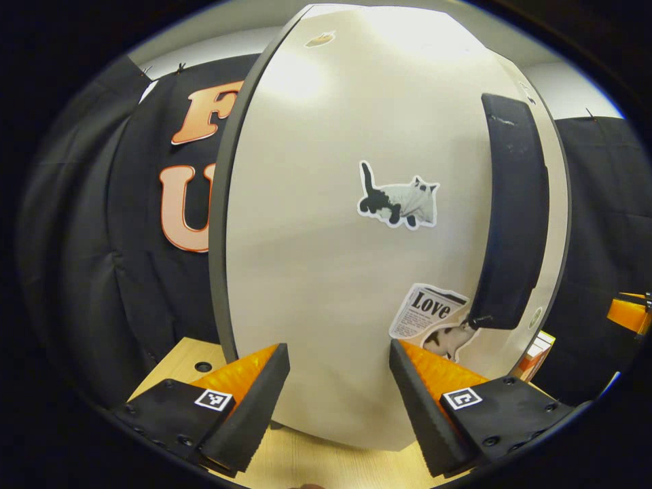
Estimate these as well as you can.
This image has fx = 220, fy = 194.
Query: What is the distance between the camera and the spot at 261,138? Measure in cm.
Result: 16.5 cm.
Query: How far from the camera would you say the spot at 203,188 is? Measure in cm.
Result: 56.8 cm.
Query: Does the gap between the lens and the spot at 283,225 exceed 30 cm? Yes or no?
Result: No.
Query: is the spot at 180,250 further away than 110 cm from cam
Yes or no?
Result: No.
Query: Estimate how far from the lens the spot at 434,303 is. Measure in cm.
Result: 14.4 cm.
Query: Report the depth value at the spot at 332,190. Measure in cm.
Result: 15.6 cm.
